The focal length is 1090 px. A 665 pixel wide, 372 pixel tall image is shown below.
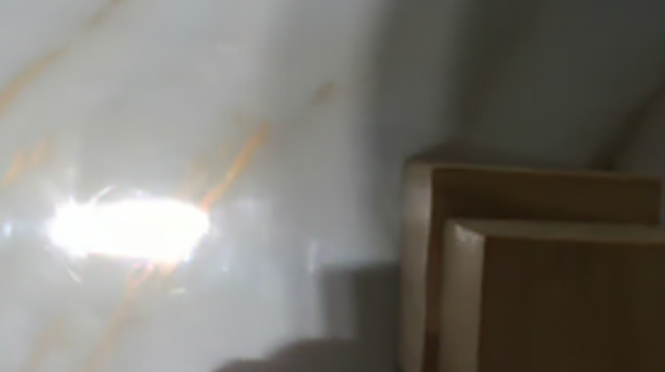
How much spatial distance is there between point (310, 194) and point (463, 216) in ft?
0.240

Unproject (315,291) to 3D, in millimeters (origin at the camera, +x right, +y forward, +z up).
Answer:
(-5, 321, -31)

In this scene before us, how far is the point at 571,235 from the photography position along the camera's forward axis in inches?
8.85

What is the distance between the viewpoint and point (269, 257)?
0.320 m

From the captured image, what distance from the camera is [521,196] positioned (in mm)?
259

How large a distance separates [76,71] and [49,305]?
0.219 ft

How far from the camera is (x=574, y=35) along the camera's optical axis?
1.058 ft

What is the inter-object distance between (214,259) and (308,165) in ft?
0.127

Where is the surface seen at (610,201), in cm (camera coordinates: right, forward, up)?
(6.7, 26.0, -0.4)

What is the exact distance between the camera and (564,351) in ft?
0.709

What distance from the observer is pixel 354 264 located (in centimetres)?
32.1

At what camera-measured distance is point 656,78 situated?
1.064 feet

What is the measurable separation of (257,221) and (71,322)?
6.0 cm

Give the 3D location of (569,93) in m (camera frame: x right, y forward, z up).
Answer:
(0.071, 0.323, 0.028)

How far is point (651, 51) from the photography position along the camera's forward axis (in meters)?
0.324

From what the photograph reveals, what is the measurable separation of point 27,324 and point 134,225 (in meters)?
0.041

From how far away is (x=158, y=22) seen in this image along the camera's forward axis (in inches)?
12.44

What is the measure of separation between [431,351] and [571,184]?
0.174 ft
